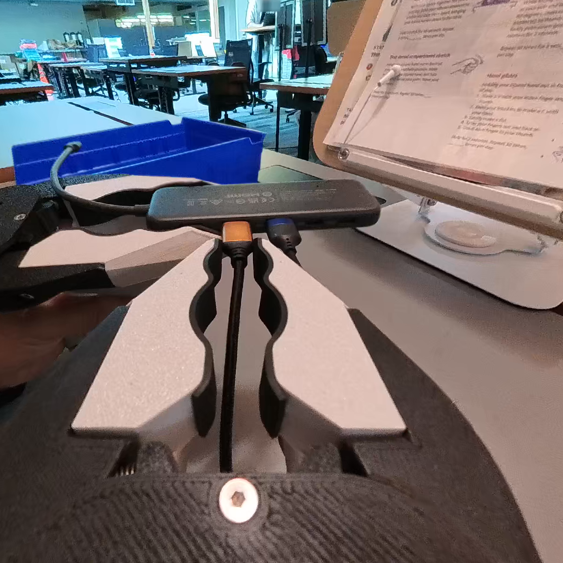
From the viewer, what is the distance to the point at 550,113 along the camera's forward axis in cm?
26.2

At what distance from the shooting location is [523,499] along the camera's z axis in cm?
19.6

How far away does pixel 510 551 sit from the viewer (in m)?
0.054

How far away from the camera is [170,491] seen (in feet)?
0.163

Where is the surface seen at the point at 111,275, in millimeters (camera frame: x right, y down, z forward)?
(-78, -3, 139)

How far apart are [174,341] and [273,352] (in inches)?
0.98

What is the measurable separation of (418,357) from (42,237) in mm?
272

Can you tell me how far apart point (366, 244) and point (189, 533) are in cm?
39.2

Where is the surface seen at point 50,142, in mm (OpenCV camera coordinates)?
(-332, -201, 423)

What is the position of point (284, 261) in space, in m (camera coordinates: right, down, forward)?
(0.000, -0.008, 0.117)

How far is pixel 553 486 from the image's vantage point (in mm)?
203

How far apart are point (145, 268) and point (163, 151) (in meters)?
0.486

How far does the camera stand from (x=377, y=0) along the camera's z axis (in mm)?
358

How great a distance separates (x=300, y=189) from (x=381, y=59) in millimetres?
265

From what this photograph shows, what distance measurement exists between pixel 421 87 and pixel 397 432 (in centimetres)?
34.6

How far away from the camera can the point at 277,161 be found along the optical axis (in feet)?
2.267

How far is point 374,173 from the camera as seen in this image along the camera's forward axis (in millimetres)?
338

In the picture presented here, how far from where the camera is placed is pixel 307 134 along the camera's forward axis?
8.263ft
